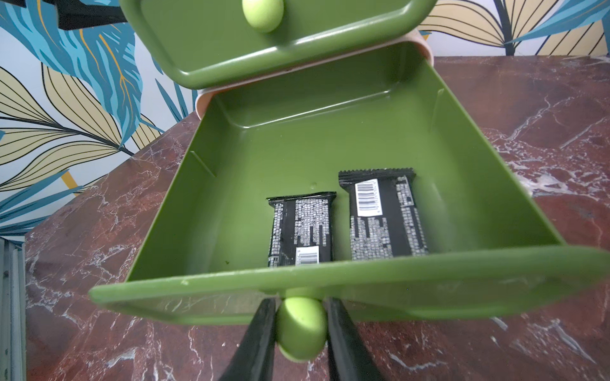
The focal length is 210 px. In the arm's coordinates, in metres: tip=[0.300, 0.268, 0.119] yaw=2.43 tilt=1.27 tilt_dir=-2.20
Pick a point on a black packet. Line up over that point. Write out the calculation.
Black packet: pixel (386, 234)
Where the gripper would land: (301, 309)
Error right in the image ≈ 0.047 m
Error up in the image ≈ 0.039 m
Image right, in the arm's axes = (cos(yaw), sin(yaw)) = (cos(2.43), sin(2.43)) = (-0.757, 0.653)
Image up, in the arm's axes = (-sin(yaw), cos(yaw)) = (-0.653, -0.757)
Move = error right × image right + error up × image up = 0.047 × (-0.757, 0.653) + 0.039 × (-0.653, -0.757) = (-0.061, 0.001) m
Target = tip + move = (0.300, 0.268) + (-0.061, 0.001) = (0.239, 0.269) m
Distance to move = √((-0.061)² + 0.001²) = 0.061 m
Already lined up (within 0.02 m)? 0.061 ≥ 0.02, so no
